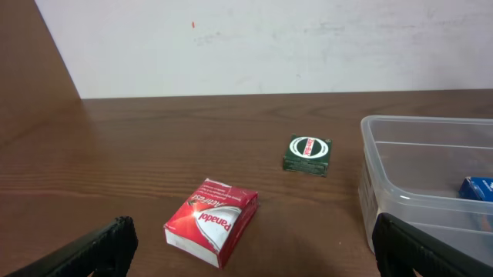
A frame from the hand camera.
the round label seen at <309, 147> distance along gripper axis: 25.5cm.
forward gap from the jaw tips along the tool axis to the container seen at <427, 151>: 19.6cm.
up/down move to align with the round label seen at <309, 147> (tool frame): 10.1cm down.
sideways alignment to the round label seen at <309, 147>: 8.9cm right.
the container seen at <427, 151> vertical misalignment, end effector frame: 7.5cm down.
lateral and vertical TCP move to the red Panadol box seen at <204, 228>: 4.4cm left; 12.0cm down.
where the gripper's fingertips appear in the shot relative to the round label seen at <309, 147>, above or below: Below.
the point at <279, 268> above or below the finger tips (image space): Below.
